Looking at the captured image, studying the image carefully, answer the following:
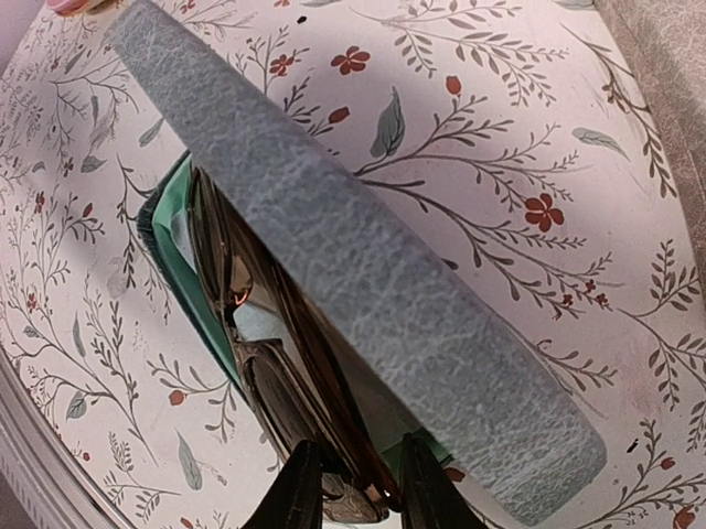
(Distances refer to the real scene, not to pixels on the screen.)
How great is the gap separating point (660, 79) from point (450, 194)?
0.096m

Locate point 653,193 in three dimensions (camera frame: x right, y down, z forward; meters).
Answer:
(0.113, -0.026, 0.109)

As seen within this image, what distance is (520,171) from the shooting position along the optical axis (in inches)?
4.96

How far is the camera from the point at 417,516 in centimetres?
7.3

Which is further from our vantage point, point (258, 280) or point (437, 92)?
point (437, 92)

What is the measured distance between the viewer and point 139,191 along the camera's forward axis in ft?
0.587

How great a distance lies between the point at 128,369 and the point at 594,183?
8.99 inches

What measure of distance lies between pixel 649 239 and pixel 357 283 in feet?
0.401

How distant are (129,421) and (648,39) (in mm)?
292

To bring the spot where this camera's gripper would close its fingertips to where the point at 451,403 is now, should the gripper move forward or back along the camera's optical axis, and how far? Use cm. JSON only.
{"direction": "back", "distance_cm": 4.7}

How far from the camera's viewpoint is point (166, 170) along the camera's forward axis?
6.88 inches

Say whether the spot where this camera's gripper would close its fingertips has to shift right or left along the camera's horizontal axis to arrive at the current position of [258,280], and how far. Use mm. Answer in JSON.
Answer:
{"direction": "left", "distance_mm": 30}

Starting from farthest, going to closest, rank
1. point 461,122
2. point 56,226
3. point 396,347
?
point 56,226
point 461,122
point 396,347

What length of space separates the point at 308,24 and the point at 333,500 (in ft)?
0.668

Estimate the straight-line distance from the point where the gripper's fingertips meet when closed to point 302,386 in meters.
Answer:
0.027

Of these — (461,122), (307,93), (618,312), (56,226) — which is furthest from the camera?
(56,226)

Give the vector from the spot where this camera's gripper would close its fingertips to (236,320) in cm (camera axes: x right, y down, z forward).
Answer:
(-3.9, -3.4, 2.2)

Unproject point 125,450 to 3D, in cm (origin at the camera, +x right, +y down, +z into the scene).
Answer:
(-12.6, 10.3, 16.2)

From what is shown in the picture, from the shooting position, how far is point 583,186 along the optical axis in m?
0.118

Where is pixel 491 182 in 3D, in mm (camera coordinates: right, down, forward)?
(50, -29, 129)

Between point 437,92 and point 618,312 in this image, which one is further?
point 437,92

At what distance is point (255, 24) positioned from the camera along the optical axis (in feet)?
0.569

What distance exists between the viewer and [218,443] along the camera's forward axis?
14.6cm

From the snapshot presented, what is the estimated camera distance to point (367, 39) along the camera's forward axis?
15.2 centimetres

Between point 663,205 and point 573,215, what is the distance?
40 millimetres

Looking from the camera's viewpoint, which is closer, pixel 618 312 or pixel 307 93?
pixel 618 312

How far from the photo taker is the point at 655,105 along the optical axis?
10.4 cm
